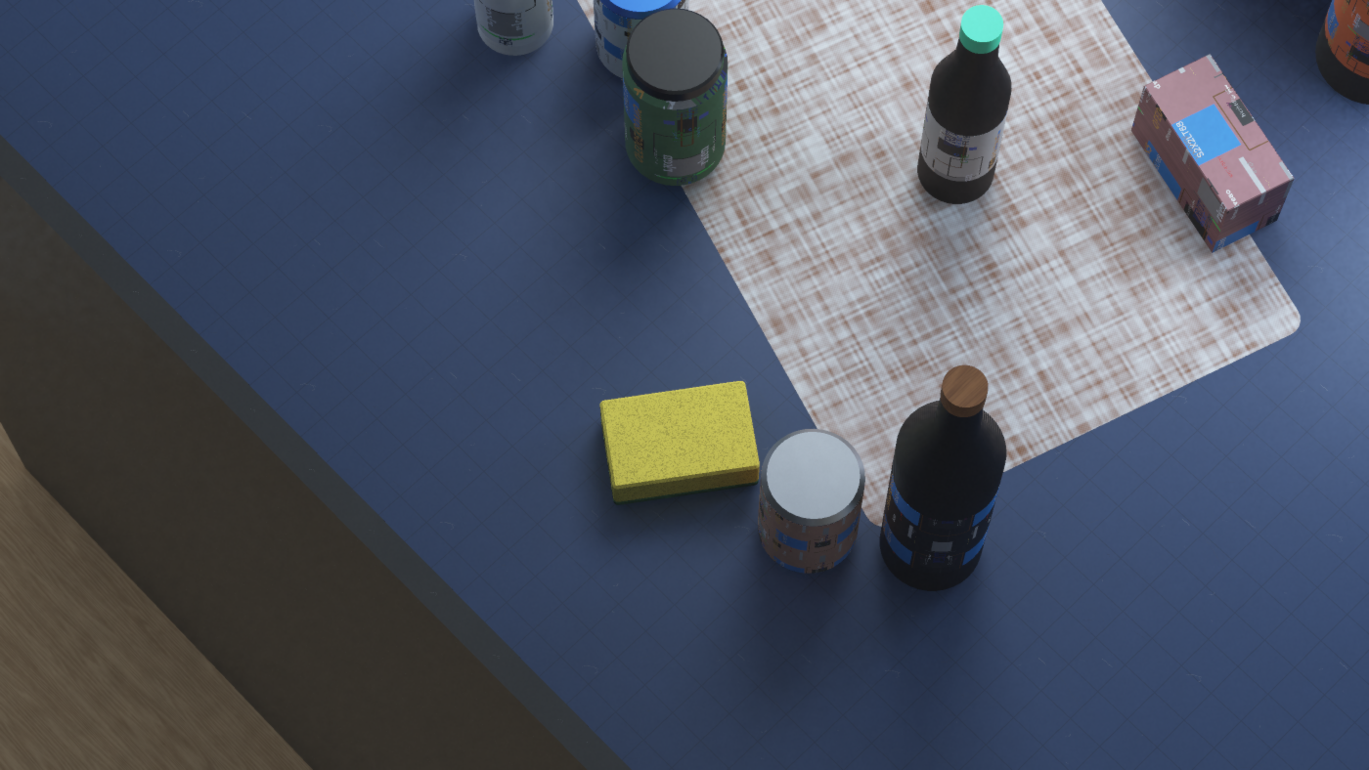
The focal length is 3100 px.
**From the viewpoint of this shot, is the jar at (675, 97) under 4.8 m away? Reply YES or NO.**
YES.

**What is the distance between the camera and the can at (810, 500)? Give it in meters. Just the number.**
2.19

**What's the camera's distance to the sponge at (680, 443)? Give it in meters. Just the number.**
2.28

**depth from camera for the surface at (833, 532)
Give it in meters. Just the number.**
2.21

**The can at (810, 500) from the sponge at (680, 443), distance? Give it in meters. Just the number.**
0.14

**What's the depth of the bottle at (966, 112) in this frame? Give it in meters. Just the number.**
2.27

**Report the depth value at the surface at (1243, 167). Give it in meters. Just the number.**
2.33

